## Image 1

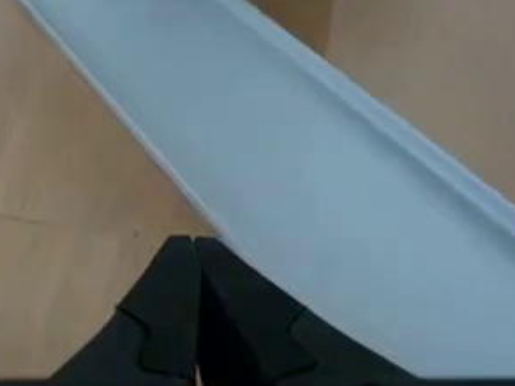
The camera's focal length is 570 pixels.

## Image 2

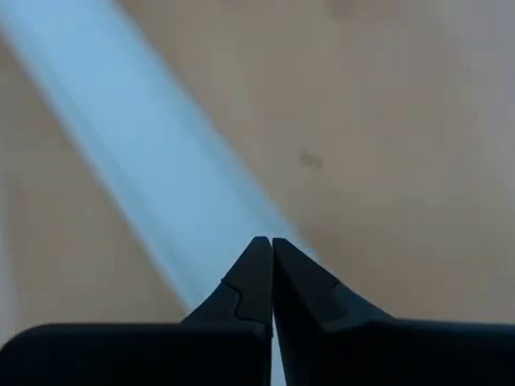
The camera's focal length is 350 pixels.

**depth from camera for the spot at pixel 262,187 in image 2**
Roughly 151 mm from the viewpoint.

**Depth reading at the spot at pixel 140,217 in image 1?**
Maybe 143 mm.

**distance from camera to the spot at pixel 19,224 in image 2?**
I'd estimate 157 mm.

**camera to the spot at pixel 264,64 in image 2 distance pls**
162 mm, roughly.

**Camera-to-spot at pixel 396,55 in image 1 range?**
The depth is 167 mm.

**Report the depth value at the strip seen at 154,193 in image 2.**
Close to 154 mm.

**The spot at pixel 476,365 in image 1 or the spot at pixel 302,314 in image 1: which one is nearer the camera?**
I'd say the spot at pixel 302,314 in image 1.

